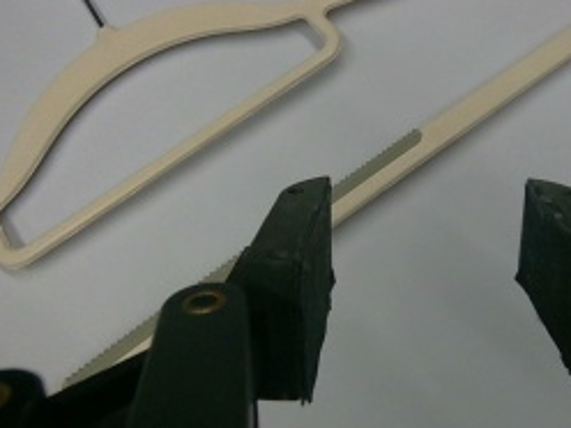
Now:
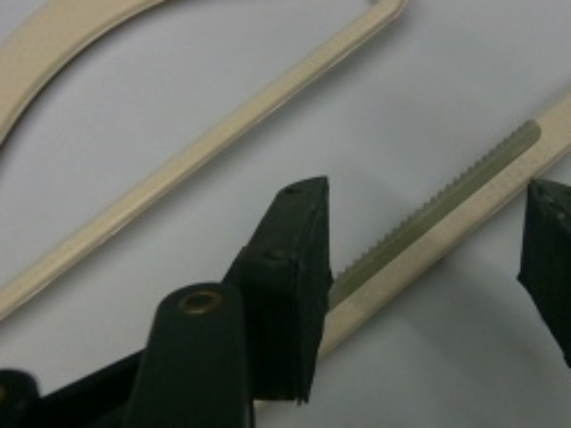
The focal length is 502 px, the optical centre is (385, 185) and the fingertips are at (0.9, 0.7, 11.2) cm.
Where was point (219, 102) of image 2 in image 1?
[209, 113]
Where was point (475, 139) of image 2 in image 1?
[380, 141]
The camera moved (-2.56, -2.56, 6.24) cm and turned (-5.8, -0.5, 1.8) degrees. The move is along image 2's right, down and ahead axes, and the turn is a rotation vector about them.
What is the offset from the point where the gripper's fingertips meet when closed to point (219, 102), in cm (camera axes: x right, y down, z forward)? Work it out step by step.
Match in image 1: (209, 113)
Lens distortion: small
Without the rotation = (209, 113) rotated by (5.8, 0.5, -1.8) degrees = (208, 66)
Parallax in y = 66 - 102 = -36 px
Pixels from centre = 66 - 185 = -119 px
Depth = (focal length × move down - pixels from centre × move ahead) / parallax = (502 × (-2.56) - (-119) × 6.24) / (-36) = (-1285.12 - (-742.56)) / (-36) = -542.56 / (-36) = 15.1 cm
Right of the camera = (x - centre x) × depth / focal length = (219 - 385) × 15.1 / 502 = -5.0 cm
Down from the camera = (y - centre y) × depth / focal length = (102 - 185) × 15.1 / 502 = -2.5 cm
From the fingertips = (right, down, depth) - fingertips = (-5.0, -2.5, 15.1) - (0.9, 0.7, 11.2) = (-5.9, -3.2, 3.9) cm
Between the fingers? no
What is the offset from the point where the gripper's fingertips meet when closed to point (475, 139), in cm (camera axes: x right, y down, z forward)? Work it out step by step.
Match in image 1: (380, 141)
Lens distortion: small
Without the rotation = (380, 141) rotated by (5.8, 0.5, -1.8) degrees = (382, 89)
Parallax in x = 382 - 475 = -93 px
Pixels from centre = 382 - 385 = -3 px
Depth = (focal length × move right - pixels from centre × move ahead) / parallax = (502 × (-2.56) - (-3) × 6.24) / (-93) = (-1285.12 - (-18.72)) / (-93) = -1266.4 / (-93) = 13.6 cm
Right of the camera = (x - centre x) × depth / focal length = (475 - 385) × 13.6 / 502 = 2.4 cm
Down from the camera = (y - centre y) × depth / focal length = (139 - 185) × 13.6 / 502 = -1.2 cm
From the fingertips = (right, down, depth) - fingertips = (2.4, -1.2, 13.6) - (0.9, 0.7, 11.2) = (1.5, -1.9, 2.4) cm
Between the fingers? no
